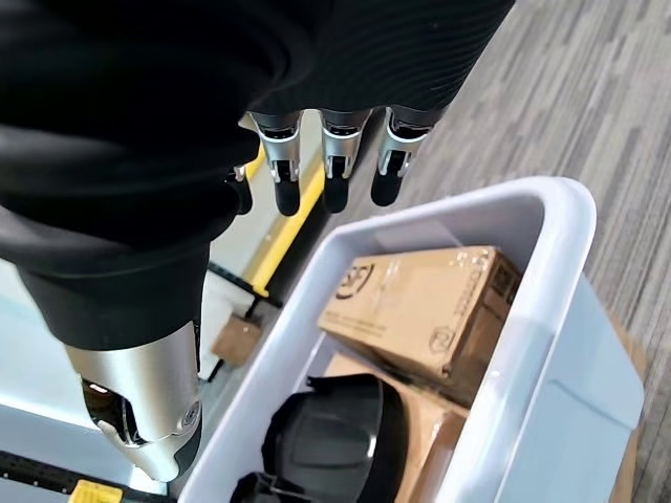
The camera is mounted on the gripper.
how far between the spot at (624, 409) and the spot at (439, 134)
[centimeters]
90.8 cm or so.

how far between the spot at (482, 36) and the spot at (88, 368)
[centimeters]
11.3 cm or so.

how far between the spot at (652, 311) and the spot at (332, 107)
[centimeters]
55.4 cm or so.

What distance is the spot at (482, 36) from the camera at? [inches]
2.9 in.

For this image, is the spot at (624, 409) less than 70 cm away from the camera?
Yes

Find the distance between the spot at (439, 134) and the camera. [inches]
The depth is 40.5 in.

